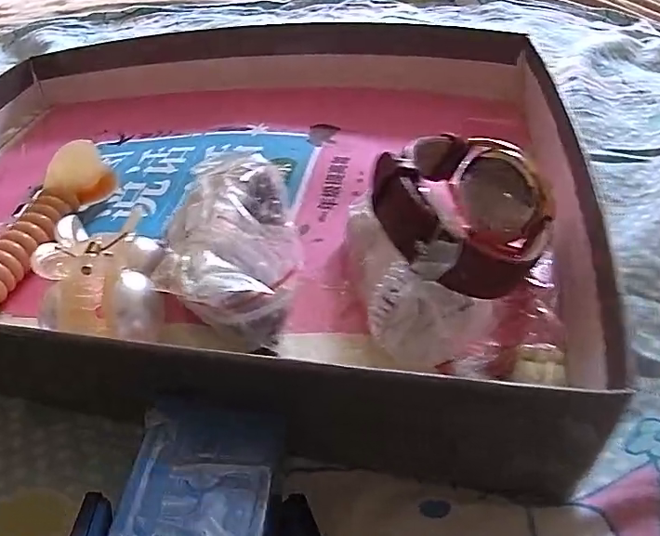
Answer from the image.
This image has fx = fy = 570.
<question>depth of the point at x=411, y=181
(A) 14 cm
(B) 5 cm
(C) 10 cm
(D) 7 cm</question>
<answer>A</answer>
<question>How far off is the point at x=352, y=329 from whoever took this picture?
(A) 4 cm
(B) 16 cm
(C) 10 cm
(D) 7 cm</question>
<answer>B</answer>
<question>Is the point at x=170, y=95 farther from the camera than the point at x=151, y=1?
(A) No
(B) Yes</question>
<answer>A</answer>
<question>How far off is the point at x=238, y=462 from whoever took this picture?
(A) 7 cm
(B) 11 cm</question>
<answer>B</answer>
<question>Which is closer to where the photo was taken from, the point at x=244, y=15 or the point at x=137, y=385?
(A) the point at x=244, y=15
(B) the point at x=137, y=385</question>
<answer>B</answer>
